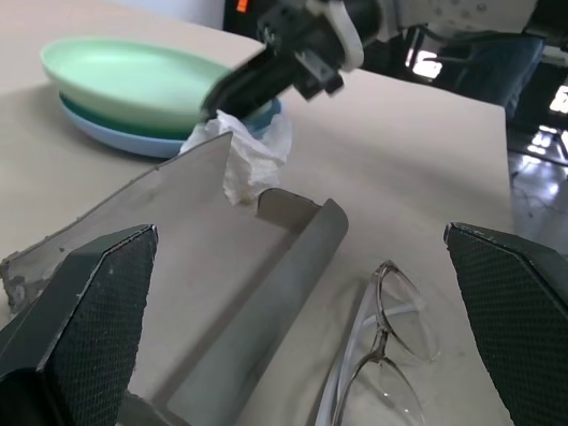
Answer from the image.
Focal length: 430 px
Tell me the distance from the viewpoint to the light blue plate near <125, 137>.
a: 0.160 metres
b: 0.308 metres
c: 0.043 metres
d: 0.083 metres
b
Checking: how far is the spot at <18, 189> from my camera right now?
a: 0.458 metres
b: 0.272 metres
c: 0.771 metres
b
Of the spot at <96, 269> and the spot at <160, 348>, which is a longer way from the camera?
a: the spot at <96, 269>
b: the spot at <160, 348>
b
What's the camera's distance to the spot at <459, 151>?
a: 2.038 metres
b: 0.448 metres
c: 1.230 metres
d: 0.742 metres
b
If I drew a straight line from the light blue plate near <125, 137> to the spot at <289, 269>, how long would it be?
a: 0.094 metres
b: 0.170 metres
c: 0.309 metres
b
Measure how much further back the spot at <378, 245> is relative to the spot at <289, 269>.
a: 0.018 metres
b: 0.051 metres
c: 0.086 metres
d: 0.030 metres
b
